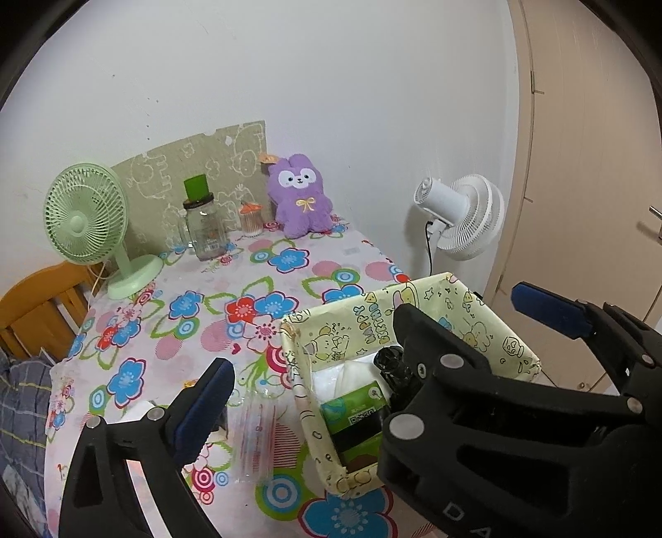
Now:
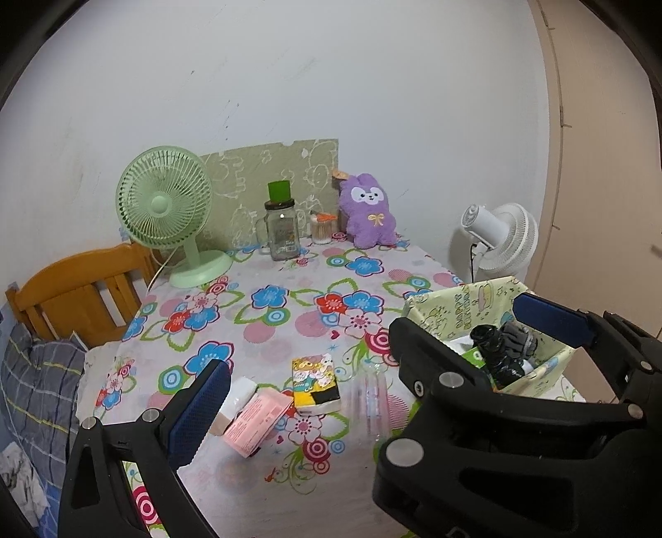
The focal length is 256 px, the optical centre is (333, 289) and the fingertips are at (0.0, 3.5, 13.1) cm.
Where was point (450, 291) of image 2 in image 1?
[348, 303]
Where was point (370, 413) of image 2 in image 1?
[249, 448]
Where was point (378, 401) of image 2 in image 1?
[260, 434]
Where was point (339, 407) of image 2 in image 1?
[226, 436]
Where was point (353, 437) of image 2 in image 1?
[235, 471]
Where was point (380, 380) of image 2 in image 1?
[265, 409]
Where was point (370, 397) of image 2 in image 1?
[252, 429]
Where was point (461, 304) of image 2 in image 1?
[366, 317]
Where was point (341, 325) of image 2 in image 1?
[246, 336]
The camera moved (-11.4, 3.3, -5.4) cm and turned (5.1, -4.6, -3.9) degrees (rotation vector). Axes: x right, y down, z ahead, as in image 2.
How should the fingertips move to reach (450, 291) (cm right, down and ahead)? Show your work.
Match in image 1: (348, 303)
Lens distortion: too large to triangulate
Depth by eye ~ 28.9 cm
Right of the camera ~ 14.2 cm
Down from the camera ~ 0.2 cm
Offset = (right, down, depth) - fingertips = (14.2, 0.2, 28.9) - (0.0, 3.5, 13.1) = (14.2, -3.3, 15.8) cm
Would the fingertips close on that exact spot? no
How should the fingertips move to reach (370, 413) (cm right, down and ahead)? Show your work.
Match in image 1: (249, 448)
Lens distortion: too large to triangulate
Depth by eye ~ 25.2 cm
Right of the camera ~ 3.9 cm
Down from the camera ~ 13.4 cm
Offset = (right, down, depth) - fingertips = (3.9, 13.4, 25.2) - (0.0, 3.5, 13.1) = (3.9, 9.9, 12.1) cm
Would the fingertips close on that exact spot? no
